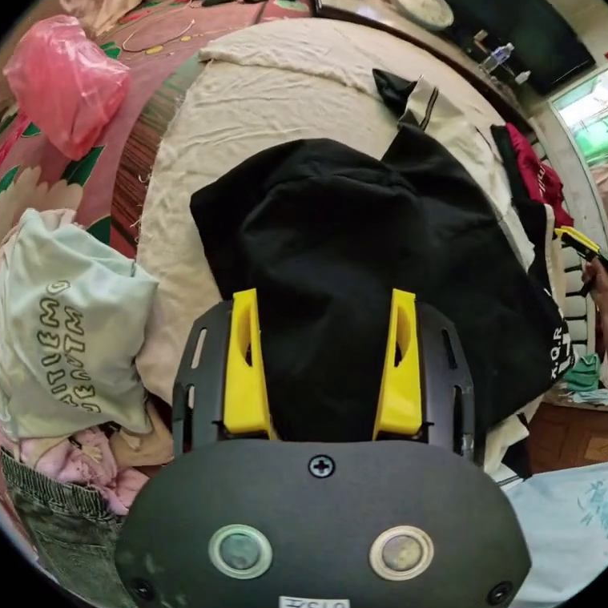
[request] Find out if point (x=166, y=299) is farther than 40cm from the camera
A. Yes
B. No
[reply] B
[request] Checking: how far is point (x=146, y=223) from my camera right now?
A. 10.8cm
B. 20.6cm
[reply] B
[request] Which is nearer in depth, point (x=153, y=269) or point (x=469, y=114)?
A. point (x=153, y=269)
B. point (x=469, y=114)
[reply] A
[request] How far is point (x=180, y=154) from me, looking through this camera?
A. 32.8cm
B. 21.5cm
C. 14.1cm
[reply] B
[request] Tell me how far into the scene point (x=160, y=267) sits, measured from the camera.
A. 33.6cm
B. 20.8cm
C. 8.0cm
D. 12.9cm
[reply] B
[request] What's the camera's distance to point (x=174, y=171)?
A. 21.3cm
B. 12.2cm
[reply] A
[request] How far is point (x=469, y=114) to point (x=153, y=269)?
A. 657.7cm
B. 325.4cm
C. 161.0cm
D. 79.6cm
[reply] D
